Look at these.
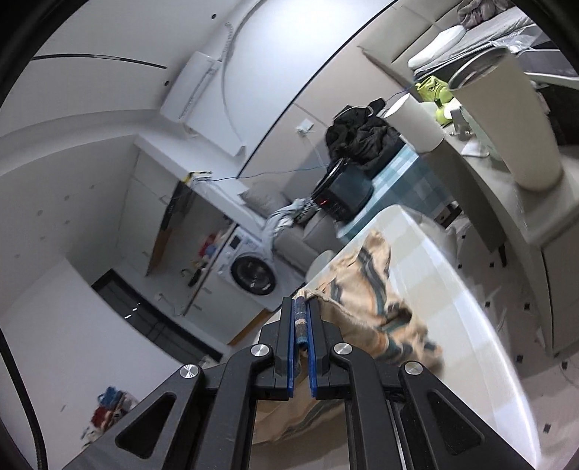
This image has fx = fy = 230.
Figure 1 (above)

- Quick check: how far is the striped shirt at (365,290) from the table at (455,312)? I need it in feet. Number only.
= 0.7
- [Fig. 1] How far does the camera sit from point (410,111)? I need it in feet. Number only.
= 1.4
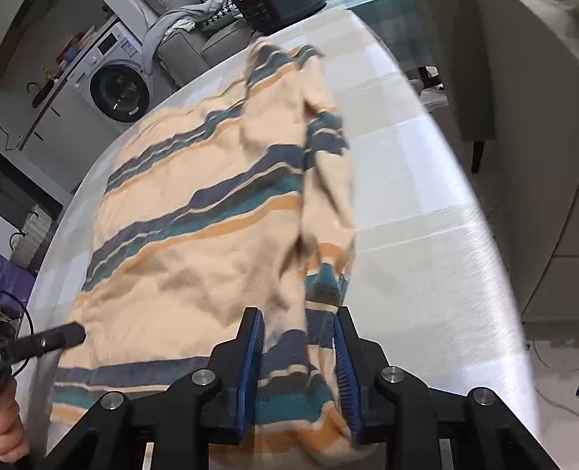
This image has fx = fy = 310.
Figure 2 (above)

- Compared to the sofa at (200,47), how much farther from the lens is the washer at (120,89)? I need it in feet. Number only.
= 1.2
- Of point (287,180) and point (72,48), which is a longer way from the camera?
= point (72,48)
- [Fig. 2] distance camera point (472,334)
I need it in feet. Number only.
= 0.3
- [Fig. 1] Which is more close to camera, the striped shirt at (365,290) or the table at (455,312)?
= table
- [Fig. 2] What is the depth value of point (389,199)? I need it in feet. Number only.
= 0.5
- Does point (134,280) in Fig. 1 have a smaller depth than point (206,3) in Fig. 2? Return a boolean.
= False
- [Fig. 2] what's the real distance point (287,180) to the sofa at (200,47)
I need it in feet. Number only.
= 5.9
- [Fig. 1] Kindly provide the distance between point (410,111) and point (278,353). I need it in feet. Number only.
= 1.8
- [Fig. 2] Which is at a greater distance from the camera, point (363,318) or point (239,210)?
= point (239,210)
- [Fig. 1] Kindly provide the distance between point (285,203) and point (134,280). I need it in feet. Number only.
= 9.2
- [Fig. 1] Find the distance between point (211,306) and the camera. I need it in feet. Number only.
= 10.0
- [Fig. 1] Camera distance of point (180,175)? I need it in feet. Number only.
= 7.4
